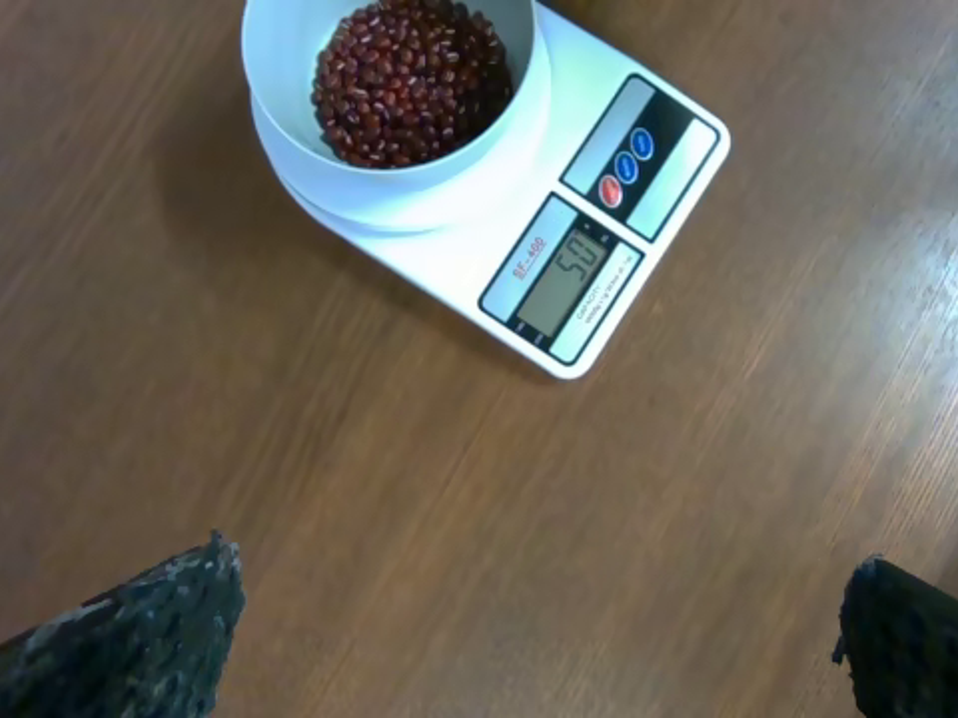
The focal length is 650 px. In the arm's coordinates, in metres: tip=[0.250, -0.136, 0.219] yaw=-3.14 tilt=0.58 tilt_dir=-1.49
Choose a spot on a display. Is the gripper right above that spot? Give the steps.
Display: at (575, 266)
Going straight down, the gripper lands at: (570, 484)
Offset right in the picture ≈ 0.002 m
Offset up in the picture ≈ 0.106 m
Picture right, in the arm's axes = (cos(yaw), sin(yaw)) = (cos(-3.14), sin(-3.14)) = (-1.000, -0.002)
Picture up, in the arm's axes = (-sin(yaw), cos(yaw)) = (0.002, -1.000)
Move = offset right × picture right + offset up × picture up = 0.002 × (-1.000, -0.002) + 0.106 × (0.002, -1.000) = (-0.002, -0.106) m
Target = tip + move = (0.250, -0.136) + (-0.002, -0.106) = (0.248, -0.242) m
Length of the move = √((-0.002)² + (-0.106)²) = 0.106 m
Lined up (within 0.02 m)? 0.106 ≥ 0.02, so no
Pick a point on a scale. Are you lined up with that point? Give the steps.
Scale: at (583, 196)
Going straight down, the gripper lands at: (570, 484)
Offset right in the picture ≈ 0.005 m
Offset up in the picture ≈ 0.140 m
Picture right, in the arm's axes = (cos(yaw), sin(yaw)) = (cos(-3.14), sin(-3.14)) = (-1.000, -0.002)
Picture up, in the arm's axes = (-sin(yaw), cos(yaw)) = (0.002, -1.000)
Move = offset right × picture right + offset up × picture up = 0.005 × (-1.000, -0.002) + 0.140 × (0.002, -1.000) = (-0.005, -0.140) m
Target = tip + move = (0.250, -0.136) + (-0.005, -0.140) = (0.245, -0.276) m
Length of the move = √((-0.005)² + (-0.140)²) = 0.140 m
Lined up (within 0.02 m)? 0.140 ≥ 0.02, so no
